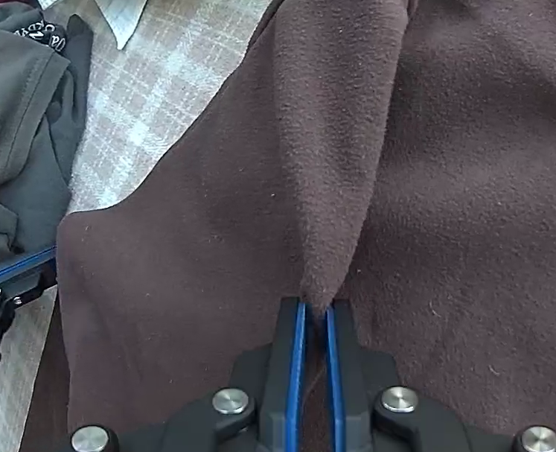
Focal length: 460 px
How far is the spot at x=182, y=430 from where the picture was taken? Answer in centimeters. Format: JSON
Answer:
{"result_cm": 7.7}
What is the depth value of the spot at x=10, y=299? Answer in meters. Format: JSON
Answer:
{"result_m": 0.211}
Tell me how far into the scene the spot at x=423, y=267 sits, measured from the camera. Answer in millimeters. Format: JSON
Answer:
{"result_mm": 129}
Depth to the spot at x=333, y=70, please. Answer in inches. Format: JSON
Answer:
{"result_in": 5.1}
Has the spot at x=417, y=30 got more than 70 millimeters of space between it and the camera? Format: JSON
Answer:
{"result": true}
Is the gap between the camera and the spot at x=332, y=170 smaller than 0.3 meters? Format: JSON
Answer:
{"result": true}
